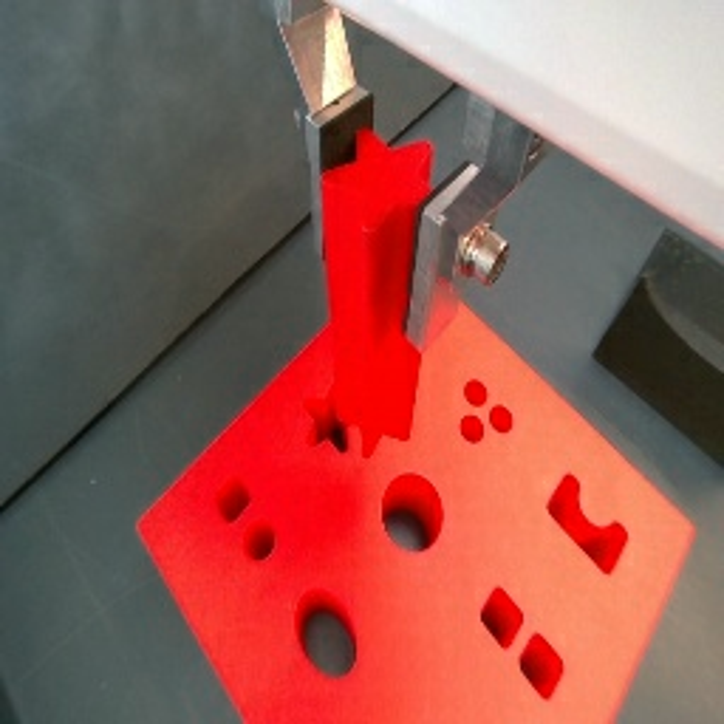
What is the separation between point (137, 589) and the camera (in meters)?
0.286

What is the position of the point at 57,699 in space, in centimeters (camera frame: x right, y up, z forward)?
(-17.5, -14.9, 26.0)

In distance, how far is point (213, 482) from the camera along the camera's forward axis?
0.264 metres

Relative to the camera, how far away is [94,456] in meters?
0.322

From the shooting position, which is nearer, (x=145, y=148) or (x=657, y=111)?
(x=657, y=111)

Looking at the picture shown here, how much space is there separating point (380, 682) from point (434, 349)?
15.8 centimetres

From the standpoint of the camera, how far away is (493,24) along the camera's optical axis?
7.3 cm

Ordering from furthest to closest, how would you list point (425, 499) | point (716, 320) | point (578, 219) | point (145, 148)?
point (578, 219) → point (716, 320) → point (145, 148) → point (425, 499)

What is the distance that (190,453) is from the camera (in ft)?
1.064

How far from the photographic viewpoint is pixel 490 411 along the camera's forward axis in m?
0.288

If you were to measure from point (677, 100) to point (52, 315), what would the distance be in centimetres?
35.3

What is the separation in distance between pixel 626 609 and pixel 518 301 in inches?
8.08

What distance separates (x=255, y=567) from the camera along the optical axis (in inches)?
9.63

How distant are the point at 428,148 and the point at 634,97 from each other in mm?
74

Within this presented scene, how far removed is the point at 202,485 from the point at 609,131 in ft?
0.817

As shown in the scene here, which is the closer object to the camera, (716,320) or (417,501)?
(417,501)

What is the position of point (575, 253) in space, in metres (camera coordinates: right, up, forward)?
(0.207, 0.078, 0.410)

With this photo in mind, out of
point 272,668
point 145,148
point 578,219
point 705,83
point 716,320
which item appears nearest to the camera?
point 705,83

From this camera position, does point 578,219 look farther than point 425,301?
Yes

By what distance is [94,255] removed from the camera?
317 mm

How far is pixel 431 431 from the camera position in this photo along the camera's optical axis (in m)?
0.278

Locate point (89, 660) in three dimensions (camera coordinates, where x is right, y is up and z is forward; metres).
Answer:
(-0.162, -0.136, 0.269)
